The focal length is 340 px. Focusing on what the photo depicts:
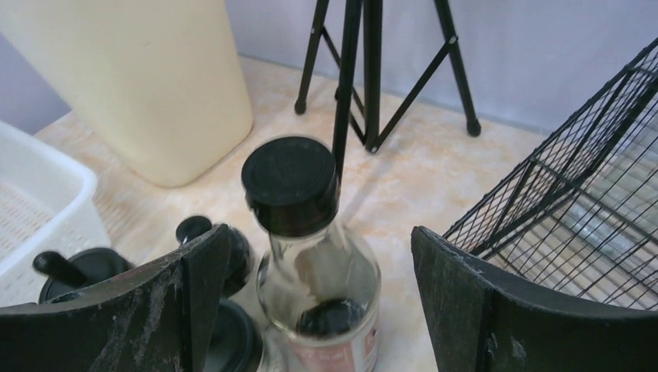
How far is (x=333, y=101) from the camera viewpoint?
21.18 inches

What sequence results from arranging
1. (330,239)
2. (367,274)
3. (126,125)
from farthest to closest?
(126,125) > (367,274) > (330,239)

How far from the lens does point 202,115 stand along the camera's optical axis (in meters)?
0.406

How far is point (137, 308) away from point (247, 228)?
0.327 metres

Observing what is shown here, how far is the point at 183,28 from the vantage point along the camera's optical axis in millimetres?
338

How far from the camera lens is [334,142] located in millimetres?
318

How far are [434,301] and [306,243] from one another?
50 mm

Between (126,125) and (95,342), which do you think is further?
(126,125)

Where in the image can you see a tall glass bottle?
(291, 182)

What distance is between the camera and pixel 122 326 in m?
0.071

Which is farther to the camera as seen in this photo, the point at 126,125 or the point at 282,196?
the point at 126,125

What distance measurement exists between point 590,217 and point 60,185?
0.589 m

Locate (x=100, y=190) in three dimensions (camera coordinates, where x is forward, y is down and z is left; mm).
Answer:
(462, 3, 318)

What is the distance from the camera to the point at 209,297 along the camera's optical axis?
0.124m

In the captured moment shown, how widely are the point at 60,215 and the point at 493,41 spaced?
526 millimetres

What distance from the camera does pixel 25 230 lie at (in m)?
0.422

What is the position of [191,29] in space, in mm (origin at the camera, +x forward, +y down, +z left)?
(344, -165, 143)

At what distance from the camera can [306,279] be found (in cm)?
14.4
